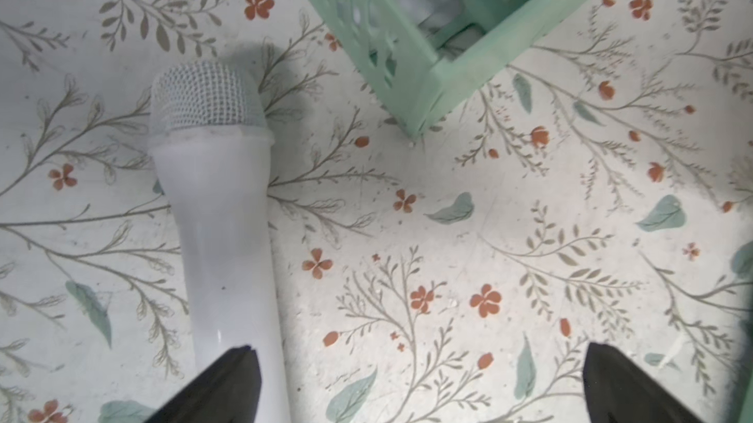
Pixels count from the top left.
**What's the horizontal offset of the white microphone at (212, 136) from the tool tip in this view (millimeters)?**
left 82 millimeters

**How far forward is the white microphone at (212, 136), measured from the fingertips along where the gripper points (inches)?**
around 2.6 inches

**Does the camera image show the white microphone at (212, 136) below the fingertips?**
no

